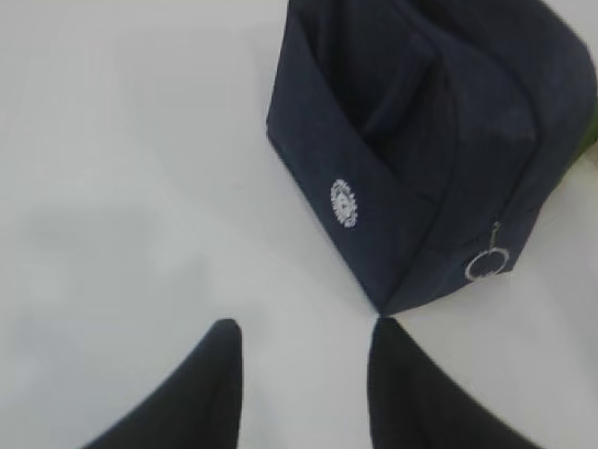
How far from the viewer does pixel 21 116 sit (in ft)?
1.68

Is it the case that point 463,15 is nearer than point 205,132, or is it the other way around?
point 463,15

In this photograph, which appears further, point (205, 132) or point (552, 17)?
point (205, 132)

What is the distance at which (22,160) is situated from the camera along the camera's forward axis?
0.48m

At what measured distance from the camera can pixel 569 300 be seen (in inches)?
16.94

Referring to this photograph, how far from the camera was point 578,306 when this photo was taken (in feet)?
1.40

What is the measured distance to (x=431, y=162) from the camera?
30.2 cm

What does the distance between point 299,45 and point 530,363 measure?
0.936 feet

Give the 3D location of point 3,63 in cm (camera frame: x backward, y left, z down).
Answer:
(-55.5, 30.3, -16.5)

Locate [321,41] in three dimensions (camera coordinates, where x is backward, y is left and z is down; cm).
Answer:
(-37.3, -1.6, -12.7)

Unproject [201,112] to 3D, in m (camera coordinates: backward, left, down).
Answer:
(-0.530, 0.096, -0.110)

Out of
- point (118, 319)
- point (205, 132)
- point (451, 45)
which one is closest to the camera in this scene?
point (451, 45)

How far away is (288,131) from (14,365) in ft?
0.87

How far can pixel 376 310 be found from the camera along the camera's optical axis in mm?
414

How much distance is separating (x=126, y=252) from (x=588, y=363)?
1.174ft

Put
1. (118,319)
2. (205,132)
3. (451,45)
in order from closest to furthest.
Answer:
(451,45) → (118,319) → (205,132)

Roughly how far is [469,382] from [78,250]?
31.1 cm

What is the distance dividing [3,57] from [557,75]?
527 mm

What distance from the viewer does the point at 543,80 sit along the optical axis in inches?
11.53

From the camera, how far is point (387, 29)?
311 mm

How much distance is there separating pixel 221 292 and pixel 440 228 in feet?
0.58

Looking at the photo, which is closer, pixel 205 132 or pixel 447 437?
pixel 447 437

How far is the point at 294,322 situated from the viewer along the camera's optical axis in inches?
15.90
